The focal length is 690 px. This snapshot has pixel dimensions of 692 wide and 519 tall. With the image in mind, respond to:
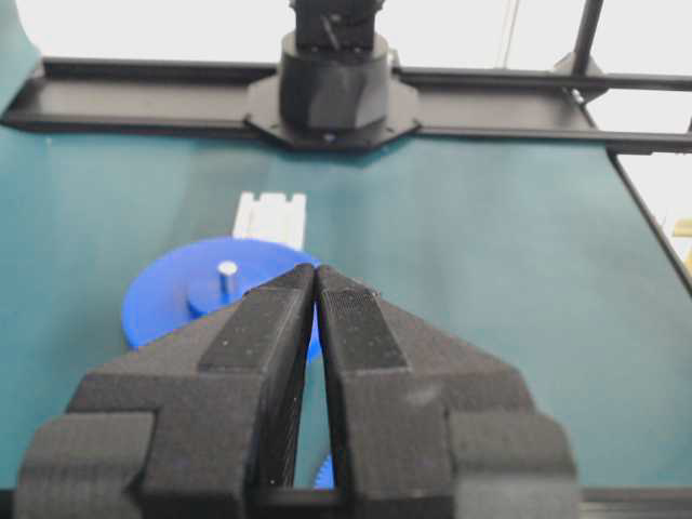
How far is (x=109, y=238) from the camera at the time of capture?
0.484 meters

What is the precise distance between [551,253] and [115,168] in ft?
1.176

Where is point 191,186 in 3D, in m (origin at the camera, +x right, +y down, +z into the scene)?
(-0.114, -0.055, 0.553)

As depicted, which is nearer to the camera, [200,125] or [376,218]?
[376,218]

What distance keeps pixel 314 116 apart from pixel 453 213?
0.167m

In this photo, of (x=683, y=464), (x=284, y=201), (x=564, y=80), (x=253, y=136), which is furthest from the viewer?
(x=564, y=80)

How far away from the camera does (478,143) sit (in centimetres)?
63.8

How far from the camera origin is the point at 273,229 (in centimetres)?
49.1

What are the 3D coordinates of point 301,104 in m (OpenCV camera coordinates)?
(-0.029, -0.134, 0.612)

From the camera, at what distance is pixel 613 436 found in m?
0.093

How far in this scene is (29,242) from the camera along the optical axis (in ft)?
1.565

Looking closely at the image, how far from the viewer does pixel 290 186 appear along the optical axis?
55.6 centimetres

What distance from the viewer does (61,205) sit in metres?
0.523

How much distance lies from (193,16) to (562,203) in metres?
0.624

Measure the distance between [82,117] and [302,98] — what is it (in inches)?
8.18

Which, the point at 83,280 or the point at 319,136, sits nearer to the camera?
the point at 83,280

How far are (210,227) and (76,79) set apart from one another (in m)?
0.355

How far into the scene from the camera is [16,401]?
0.291 feet

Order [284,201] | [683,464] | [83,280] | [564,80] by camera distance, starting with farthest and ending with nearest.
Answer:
[564,80], [284,201], [83,280], [683,464]

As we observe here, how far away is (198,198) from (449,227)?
194mm

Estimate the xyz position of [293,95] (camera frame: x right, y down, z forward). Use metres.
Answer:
(-0.036, -0.142, 0.614)

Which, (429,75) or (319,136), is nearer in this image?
(319,136)

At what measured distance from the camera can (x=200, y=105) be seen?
67.9 cm
